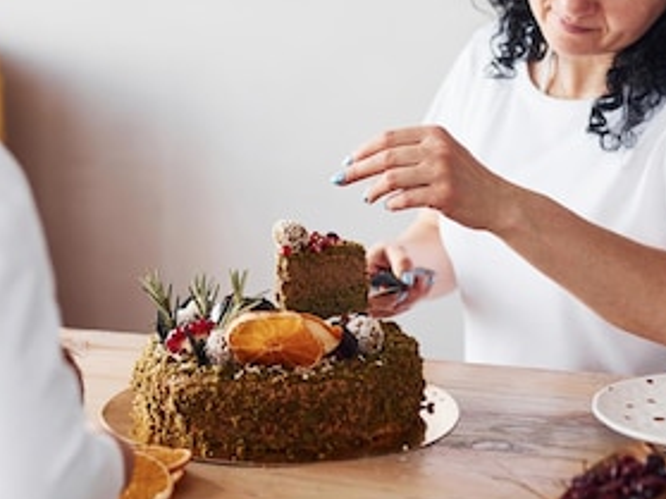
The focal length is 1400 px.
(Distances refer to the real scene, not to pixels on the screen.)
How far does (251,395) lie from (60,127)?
2465 millimetres

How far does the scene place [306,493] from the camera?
1.34 m

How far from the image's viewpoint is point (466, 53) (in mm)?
2241

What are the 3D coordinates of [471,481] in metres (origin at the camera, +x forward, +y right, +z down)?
(1.37, 0.13, 0.22)

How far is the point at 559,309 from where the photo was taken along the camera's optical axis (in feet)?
6.63

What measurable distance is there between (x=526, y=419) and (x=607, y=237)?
254mm

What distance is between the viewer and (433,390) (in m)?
1.69

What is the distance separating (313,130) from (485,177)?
187cm

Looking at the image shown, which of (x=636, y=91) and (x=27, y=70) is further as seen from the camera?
(x=27, y=70)

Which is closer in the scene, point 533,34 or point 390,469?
point 390,469

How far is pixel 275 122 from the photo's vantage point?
11.5 feet

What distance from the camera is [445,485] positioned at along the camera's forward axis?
136cm

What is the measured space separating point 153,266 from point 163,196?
0.19m

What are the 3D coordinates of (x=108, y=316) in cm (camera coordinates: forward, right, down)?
(379, -61, 18)

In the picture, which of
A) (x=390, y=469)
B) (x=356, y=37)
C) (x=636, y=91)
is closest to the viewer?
(x=390, y=469)

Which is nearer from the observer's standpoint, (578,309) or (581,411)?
(581,411)

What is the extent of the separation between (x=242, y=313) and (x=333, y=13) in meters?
2.01

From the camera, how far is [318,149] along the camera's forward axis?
347 centimetres

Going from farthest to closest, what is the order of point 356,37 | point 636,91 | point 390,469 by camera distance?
point 356,37
point 636,91
point 390,469

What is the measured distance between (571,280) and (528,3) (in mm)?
575

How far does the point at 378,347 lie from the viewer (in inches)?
58.6

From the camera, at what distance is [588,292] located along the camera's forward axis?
5.54 feet

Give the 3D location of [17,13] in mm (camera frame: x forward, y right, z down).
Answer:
(3747, -860, -643)
